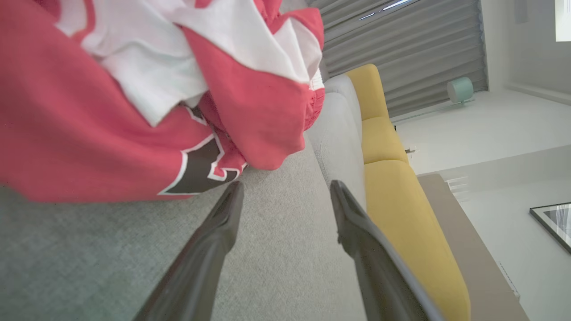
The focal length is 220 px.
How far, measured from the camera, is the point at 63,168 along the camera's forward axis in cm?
7.5

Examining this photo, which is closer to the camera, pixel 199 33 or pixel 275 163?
pixel 199 33

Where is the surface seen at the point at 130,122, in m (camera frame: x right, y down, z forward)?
(-0.061, -0.019, 0.084)

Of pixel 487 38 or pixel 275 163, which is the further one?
pixel 487 38

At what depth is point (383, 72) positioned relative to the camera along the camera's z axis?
3232mm

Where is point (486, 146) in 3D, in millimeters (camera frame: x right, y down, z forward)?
(1728, -201, 1819)

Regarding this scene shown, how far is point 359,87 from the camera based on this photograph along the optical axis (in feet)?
8.65

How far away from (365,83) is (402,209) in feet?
6.45

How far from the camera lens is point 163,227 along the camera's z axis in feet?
0.41

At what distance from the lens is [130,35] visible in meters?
0.08

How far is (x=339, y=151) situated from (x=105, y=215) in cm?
73.5

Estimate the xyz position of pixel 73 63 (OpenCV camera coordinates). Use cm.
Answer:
(-7.1, -3.6, 6.9)

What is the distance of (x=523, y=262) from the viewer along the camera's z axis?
1.17 m

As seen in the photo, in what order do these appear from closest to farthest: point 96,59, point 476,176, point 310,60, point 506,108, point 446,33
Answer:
point 96,59, point 310,60, point 476,176, point 506,108, point 446,33

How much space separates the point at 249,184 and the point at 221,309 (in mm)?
99

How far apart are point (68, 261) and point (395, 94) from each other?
3.89 m

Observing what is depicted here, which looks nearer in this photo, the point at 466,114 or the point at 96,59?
the point at 96,59

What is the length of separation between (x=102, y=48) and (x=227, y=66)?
47mm

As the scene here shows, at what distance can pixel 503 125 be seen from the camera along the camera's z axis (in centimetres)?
201.5

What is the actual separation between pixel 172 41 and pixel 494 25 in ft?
13.26

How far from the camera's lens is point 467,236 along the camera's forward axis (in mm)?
1199

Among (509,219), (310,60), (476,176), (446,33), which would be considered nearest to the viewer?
(310,60)

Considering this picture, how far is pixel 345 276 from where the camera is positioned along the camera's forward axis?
392 mm
